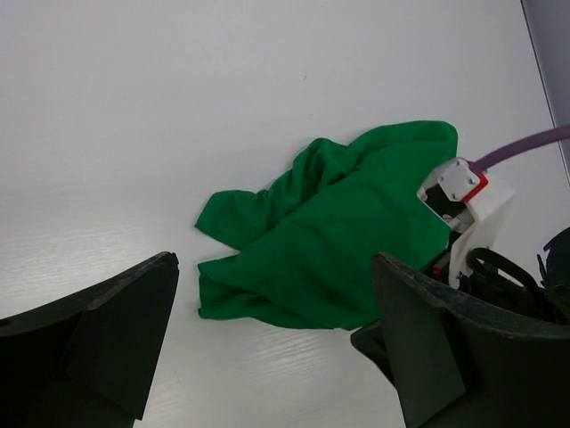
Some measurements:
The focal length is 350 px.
Query: Which of these two is further from the camera: point 497,383, point 237,29?
Result: Point 237,29
Query: Point 400,77 and point 456,374: which one is nearer to the camera?
Result: Point 456,374
Query: How far apart are point 497,383 and point 237,29 in real space, point to point? Say it as you would aloud.
Result: Eighteen inches
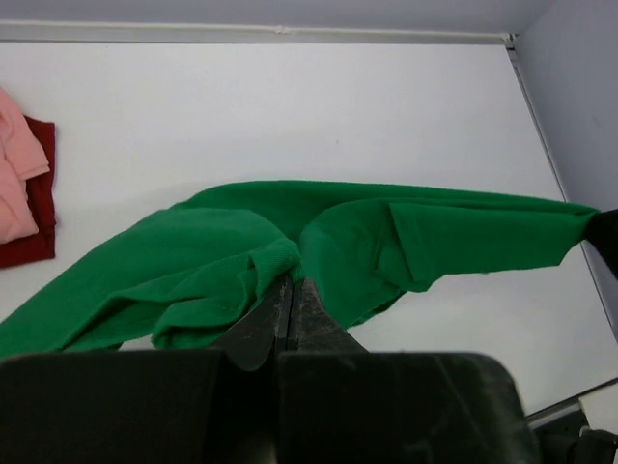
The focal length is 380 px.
Query: Which of these two is further from the camera: point 334,117, point 547,210?
Result: Point 334,117
Query: Point 492,82 and point 276,296: which one is nearer to the camera?
Result: Point 276,296
Query: How far apart are point 492,82 and point 397,36 in real space, point to point? Say it as you would aloud.
Result: Nine inches
